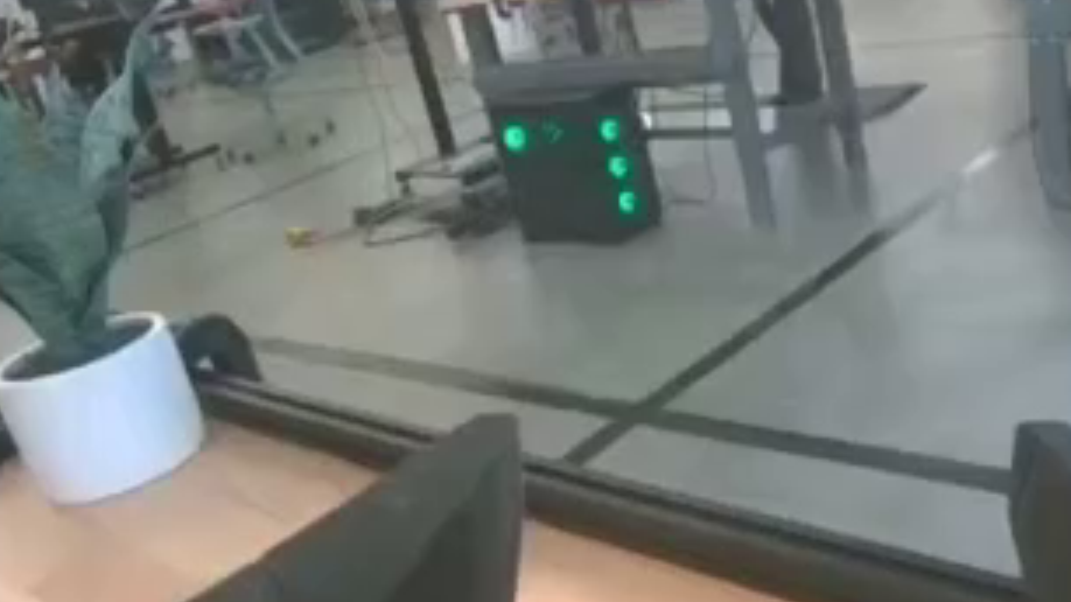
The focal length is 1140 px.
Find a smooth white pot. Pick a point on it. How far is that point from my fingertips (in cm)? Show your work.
Where the fingertips would meet: pixel (783, 491), depth ≈ 10.9 cm
Smooth white pot: pixel (99, 411), depth ≈ 61.6 cm
Forward = object depth − fingertip depth = 61.6 − 10.9 = 50.7 cm
Right of the fingertips ≈ -32.3 cm
Down from the fingertips ≈ 4.3 cm
Distance = √(forward² + right² + down²) = √(50.7² + (-32.3)² + 4.3²) = 60.3 cm
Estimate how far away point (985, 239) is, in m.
3.137
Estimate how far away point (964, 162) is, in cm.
378.6
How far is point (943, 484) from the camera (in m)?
2.077
